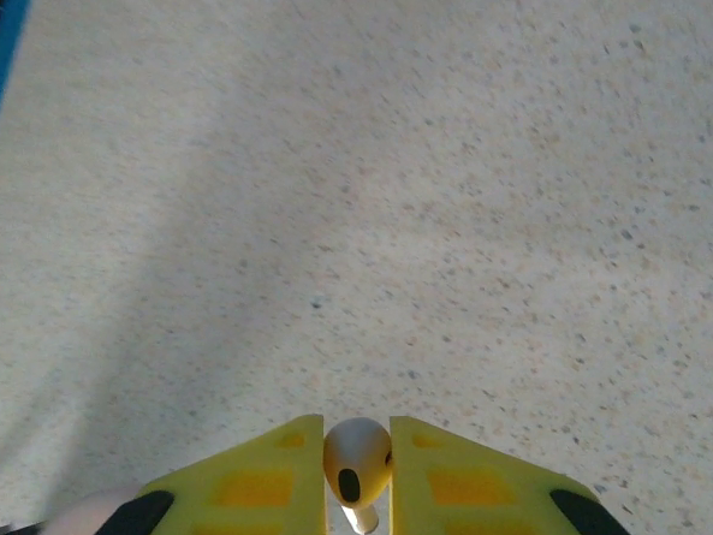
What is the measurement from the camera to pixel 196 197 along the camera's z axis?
34.7cm

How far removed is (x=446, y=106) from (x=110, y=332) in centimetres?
29.6

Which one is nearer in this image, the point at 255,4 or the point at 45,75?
the point at 255,4

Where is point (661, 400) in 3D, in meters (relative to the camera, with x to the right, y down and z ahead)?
(0.130, 0.057, 0.200)

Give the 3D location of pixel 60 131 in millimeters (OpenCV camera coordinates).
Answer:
(-285, -131, 447)

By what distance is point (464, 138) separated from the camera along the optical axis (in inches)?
10.33

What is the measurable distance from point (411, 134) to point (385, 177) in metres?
0.030

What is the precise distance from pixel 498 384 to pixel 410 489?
0.180 m

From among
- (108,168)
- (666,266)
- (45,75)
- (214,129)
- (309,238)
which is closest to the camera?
(666,266)

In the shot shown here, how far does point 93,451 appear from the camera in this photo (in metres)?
0.345

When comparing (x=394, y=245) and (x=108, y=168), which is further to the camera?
(x=108, y=168)

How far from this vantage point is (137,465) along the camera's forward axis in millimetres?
323

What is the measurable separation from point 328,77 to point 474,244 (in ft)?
0.506

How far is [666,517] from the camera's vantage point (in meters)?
0.192

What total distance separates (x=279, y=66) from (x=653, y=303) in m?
0.276

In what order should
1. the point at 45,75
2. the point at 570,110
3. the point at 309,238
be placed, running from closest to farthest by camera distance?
the point at 570,110 < the point at 309,238 < the point at 45,75

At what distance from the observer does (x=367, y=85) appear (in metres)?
0.298

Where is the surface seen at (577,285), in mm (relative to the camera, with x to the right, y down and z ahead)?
(105, 9, 223)

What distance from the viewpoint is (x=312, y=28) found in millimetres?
328

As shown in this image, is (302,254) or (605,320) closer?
(605,320)

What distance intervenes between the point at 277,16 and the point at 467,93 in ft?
0.555

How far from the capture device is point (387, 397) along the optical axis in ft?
0.833

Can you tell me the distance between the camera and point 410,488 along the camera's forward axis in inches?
2.52
